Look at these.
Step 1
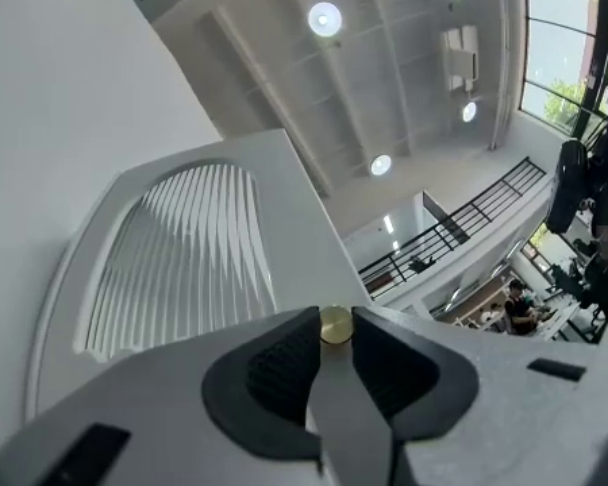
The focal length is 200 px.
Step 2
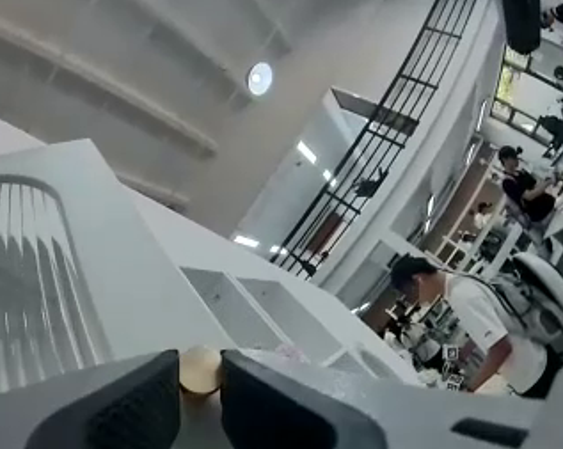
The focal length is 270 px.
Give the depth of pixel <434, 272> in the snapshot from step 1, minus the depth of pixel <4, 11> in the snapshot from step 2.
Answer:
229 cm
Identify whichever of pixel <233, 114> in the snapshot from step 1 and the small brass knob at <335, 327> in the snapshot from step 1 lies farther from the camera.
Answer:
pixel <233, 114> in the snapshot from step 1
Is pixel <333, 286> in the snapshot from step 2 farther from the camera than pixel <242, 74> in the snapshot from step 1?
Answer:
yes
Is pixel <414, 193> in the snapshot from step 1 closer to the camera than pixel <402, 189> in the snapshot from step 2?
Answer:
no
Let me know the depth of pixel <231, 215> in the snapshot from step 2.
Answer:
607 cm
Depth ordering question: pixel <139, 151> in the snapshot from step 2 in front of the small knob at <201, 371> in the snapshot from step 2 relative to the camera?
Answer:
no
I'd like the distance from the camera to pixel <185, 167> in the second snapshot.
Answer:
563 cm
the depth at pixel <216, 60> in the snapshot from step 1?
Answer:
287 cm
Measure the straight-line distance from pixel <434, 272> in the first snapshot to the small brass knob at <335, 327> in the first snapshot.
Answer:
483 cm
